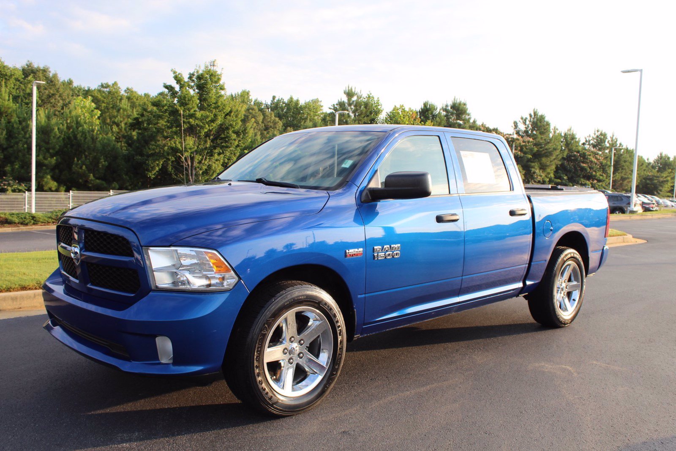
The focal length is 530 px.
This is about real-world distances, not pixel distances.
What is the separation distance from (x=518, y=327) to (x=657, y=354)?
1298 mm

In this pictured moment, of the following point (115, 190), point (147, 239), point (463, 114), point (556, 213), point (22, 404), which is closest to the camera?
point (147, 239)

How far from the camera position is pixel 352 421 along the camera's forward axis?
10.8 ft

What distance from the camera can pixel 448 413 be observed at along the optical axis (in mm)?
3453

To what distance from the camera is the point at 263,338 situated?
3100 mm

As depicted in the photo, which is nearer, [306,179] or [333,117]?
[306,179]

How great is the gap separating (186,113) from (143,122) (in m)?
6.98

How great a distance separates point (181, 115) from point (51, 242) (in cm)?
1693

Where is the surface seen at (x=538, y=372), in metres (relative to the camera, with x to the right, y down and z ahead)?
(1.62, 1.19, 4.27)

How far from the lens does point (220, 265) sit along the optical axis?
291 cm

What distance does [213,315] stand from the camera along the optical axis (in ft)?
9.41

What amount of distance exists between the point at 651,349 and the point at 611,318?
1.20 m

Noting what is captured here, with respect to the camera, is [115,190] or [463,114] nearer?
[115,190]

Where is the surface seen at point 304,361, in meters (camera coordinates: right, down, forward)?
(-0.21, 0.88, 3.42)

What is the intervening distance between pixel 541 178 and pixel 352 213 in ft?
240

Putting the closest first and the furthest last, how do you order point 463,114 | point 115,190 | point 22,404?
1. point 22,404
2. point 115,190
3. point 463,114

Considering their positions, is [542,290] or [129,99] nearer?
[542,290]

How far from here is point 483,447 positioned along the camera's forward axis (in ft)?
9.87

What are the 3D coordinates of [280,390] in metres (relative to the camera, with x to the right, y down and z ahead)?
(-0.35, 1.02, 3.26)

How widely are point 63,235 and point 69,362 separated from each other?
4.23ft

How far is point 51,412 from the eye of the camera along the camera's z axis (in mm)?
3295

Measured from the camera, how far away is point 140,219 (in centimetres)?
298

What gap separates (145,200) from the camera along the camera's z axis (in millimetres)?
3355
